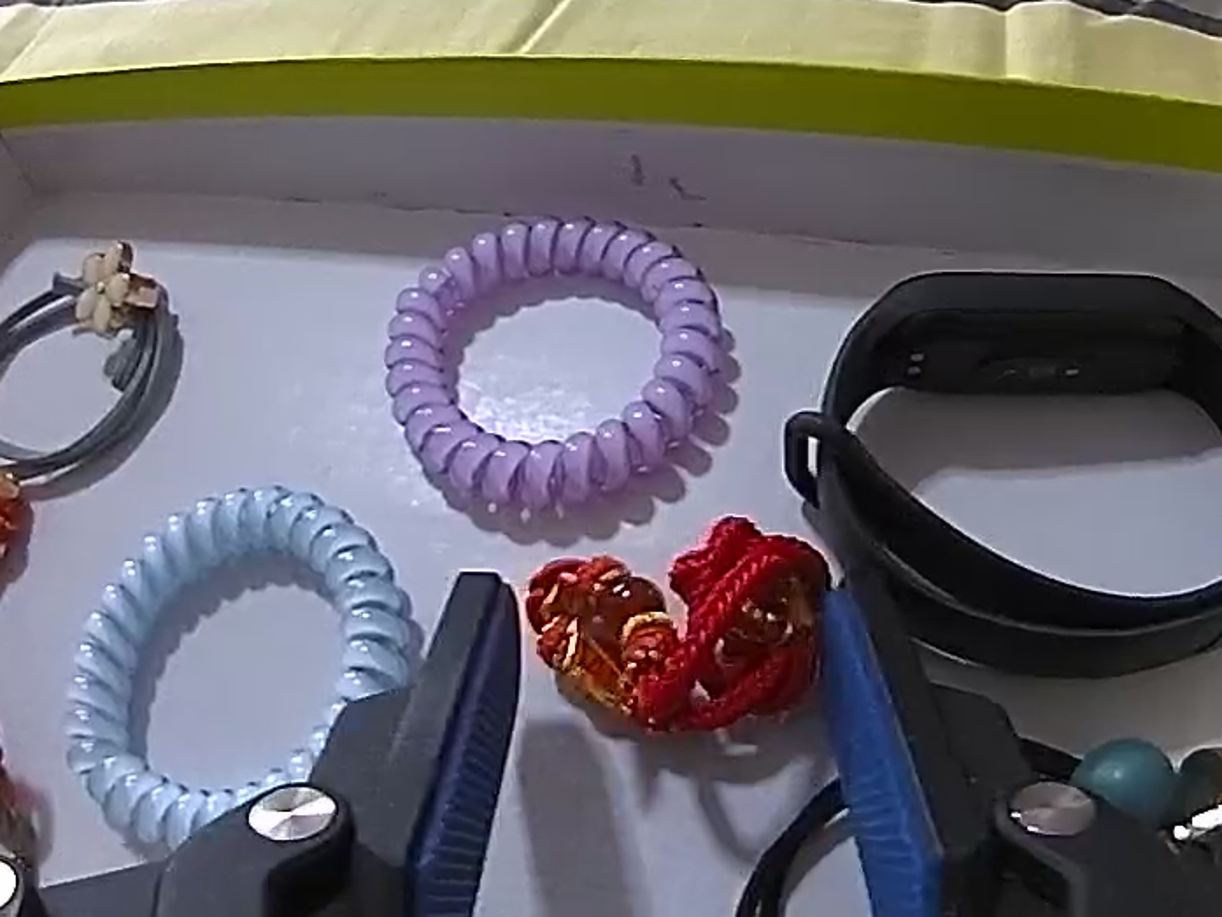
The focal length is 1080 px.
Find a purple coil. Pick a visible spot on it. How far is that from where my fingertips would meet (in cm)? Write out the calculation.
Where the fingertips would meet: at (670, 635), depth ≈ 12.9 cm
Purple coil: at (539, 477), depth ≈ 14.7 cm
Ahead = object depth − fingertip depth = 14.7 − 12.9 = 1.8 cm
Right of the fingertips ≈ -1.8 cm
Down from the fingertips ≈ -1.7 cm
Total distance = √(ahead² + right² + down²) = √(1.8² + (-1.8)² + (-1.7)²) = 3.1 cm
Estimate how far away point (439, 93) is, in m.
0.175
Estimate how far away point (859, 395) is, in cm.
13.8
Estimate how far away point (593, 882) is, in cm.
11.7
